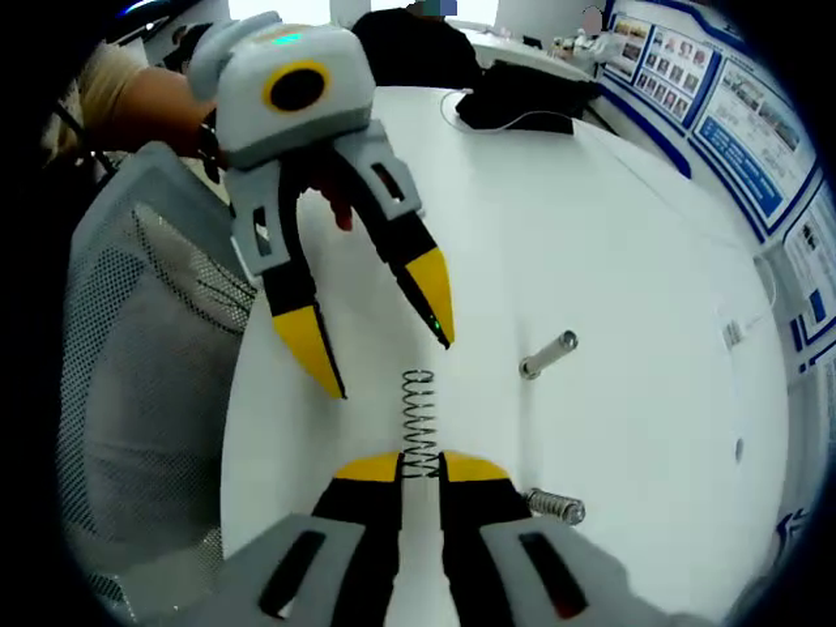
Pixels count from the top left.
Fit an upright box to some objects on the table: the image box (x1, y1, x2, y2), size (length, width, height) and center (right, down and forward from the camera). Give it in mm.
silver metal pin: [519, 330, 579, 380]; [12, 12, 59]; [79, 28, 158] mm

